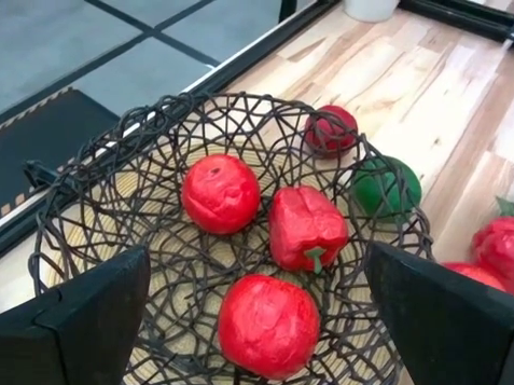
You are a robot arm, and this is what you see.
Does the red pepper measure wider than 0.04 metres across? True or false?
True
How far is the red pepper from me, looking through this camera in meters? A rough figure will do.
0.31 metres
